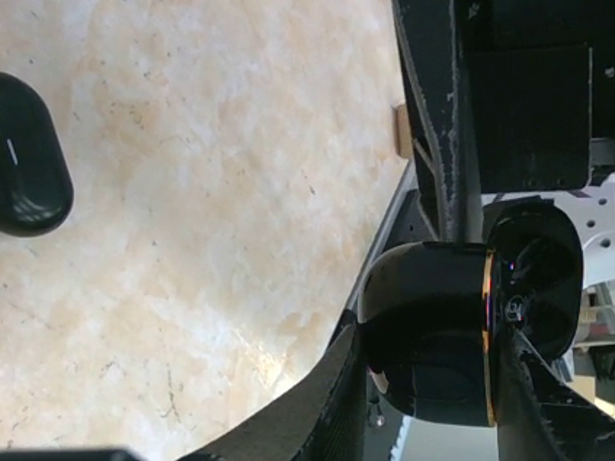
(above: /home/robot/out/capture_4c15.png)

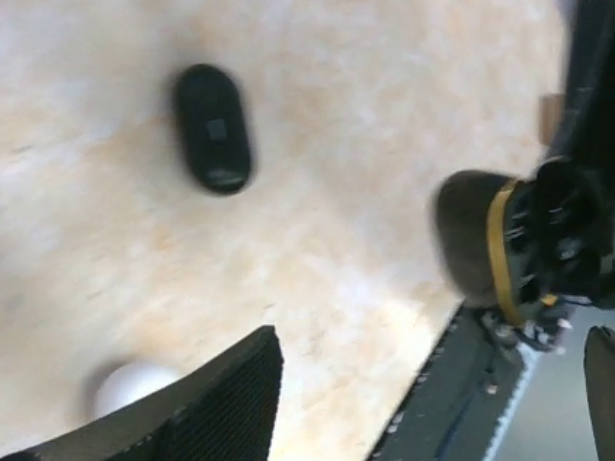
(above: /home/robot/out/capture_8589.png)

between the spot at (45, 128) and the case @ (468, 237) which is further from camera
The spot at (45, 128)
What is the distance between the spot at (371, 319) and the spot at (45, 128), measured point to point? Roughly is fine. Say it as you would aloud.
Twenty-three centimetres
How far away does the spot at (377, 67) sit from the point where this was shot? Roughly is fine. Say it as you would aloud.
Forty-five centimetres
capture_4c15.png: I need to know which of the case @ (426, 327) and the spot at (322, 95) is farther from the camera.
The spot at (322, 95)
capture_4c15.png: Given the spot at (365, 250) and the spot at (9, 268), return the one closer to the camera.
The spot at (9, 268)
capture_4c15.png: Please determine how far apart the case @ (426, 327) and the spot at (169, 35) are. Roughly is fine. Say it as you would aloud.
Thirty-one centimetres
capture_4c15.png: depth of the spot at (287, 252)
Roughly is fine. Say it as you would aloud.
Forty-five centimetres
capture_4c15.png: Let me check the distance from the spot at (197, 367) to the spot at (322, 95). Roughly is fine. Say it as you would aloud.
Twenty-five centimetres
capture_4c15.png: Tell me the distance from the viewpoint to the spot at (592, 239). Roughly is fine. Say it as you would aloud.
Forty-three centimetres
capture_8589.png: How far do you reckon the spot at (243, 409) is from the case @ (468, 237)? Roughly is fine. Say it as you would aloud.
Nine centimetres
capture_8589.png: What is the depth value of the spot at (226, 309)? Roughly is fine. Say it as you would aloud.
Thirty-six centimetres
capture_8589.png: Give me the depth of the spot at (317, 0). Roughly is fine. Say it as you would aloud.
Forty-one centimetres
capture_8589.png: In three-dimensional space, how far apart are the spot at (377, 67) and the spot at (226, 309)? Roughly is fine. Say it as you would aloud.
Twenty-one centimetres
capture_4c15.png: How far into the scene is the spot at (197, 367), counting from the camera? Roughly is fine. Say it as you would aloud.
Thirty-seven centimetres
